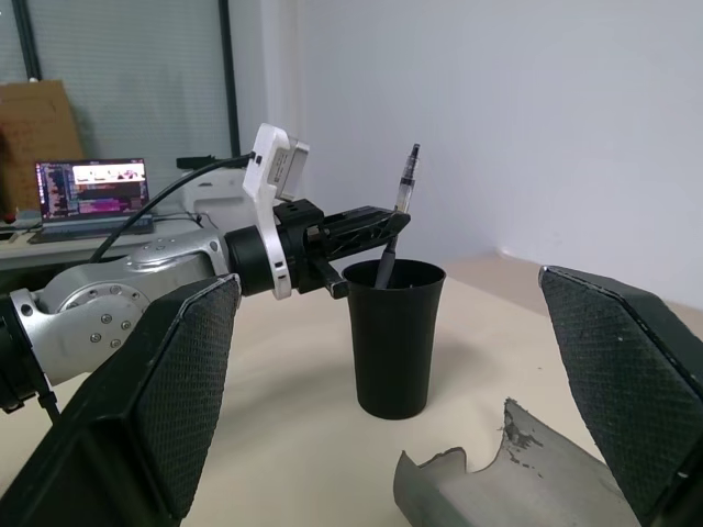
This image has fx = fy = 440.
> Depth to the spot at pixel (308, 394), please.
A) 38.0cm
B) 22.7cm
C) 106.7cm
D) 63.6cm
A)
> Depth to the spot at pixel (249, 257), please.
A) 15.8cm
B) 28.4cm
B)
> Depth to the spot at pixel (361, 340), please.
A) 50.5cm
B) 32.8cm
B)
